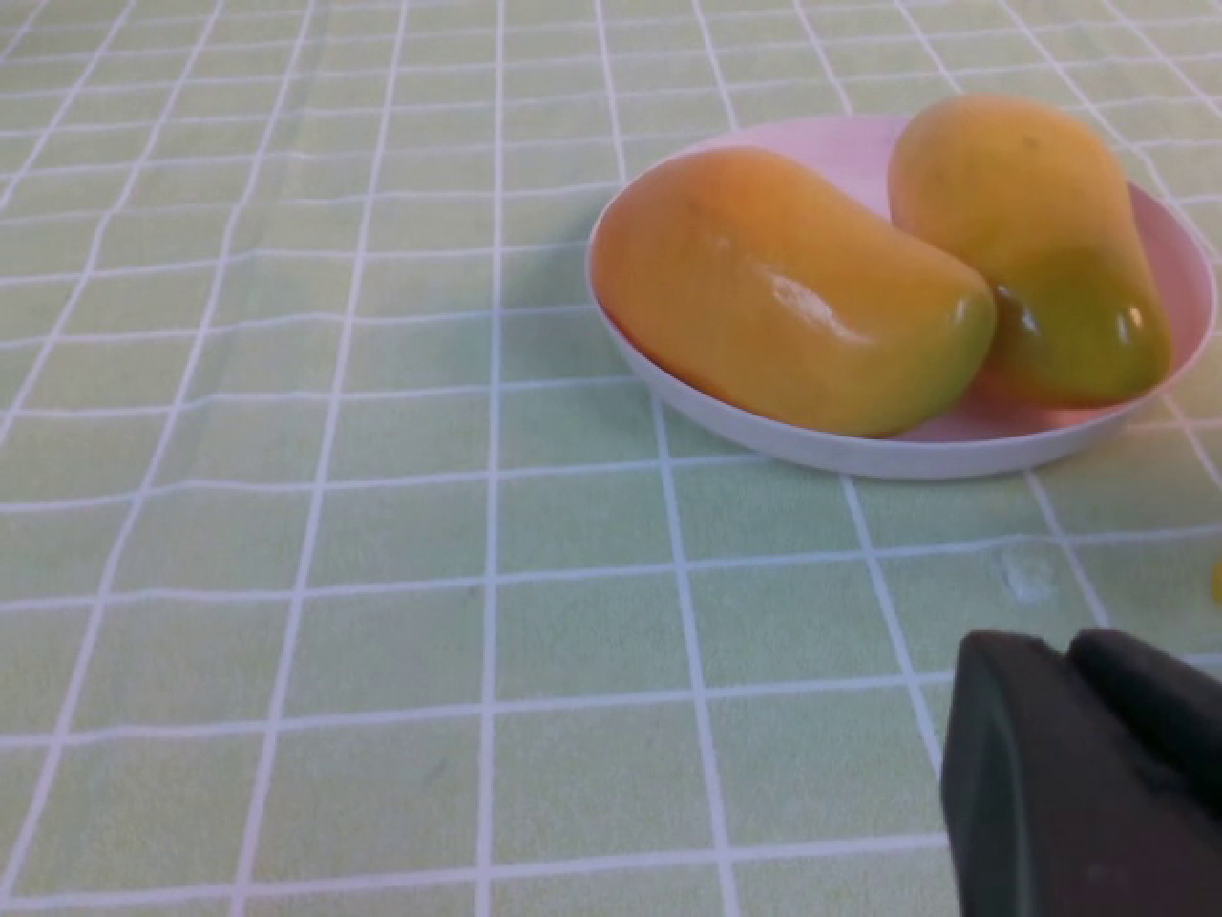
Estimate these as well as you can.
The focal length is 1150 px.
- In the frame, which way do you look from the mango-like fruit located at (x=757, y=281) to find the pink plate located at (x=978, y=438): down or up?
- down
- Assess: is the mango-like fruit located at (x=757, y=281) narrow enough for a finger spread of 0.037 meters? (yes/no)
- no
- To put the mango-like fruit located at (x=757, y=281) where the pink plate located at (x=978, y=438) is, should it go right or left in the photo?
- right
